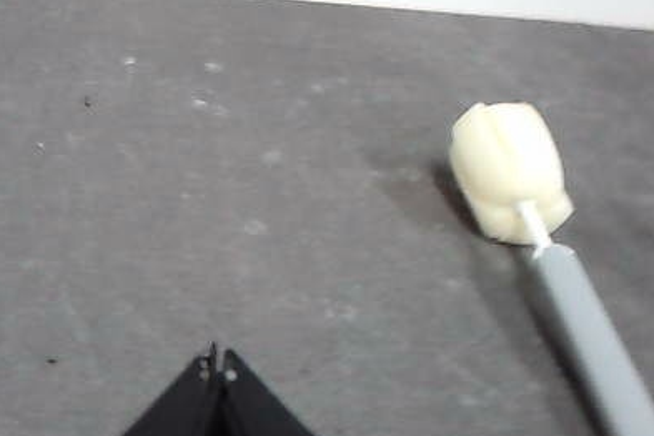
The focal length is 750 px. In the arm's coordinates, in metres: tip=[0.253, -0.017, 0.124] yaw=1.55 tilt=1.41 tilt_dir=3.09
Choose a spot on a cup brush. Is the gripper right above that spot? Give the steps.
Cup brush: pixel (578, 322)
Where the gripper would land: below the image
Gap right in the image ≈ 0.169 m
Gap up in the image ≈ 0.158 m
Image right, in the arm's axes = (cos(yaw), sin(yaw)) = (cos(1.55), sin(1.55)) = (0.021, 1.000)
Image up, in the arm's axes = (-sin(yaw), cos(yaw)) = (-1.000, 0.021)
Move = gap right · image right + gap up · image up = 0.169 · (0.021, 1.000) + 0.158 · (-1.000, 0.021) = (-0.154, 0.172) m
New position = tip + move = (0.253, -0.017) + (-0.154, 0.172) = (0.099, 0.155) m
Length of the move = √((-0.154)² + 0.172²) = 0.231 m
Lined up (within 0.02 m)? 0.231 ≥ 0.02, so no
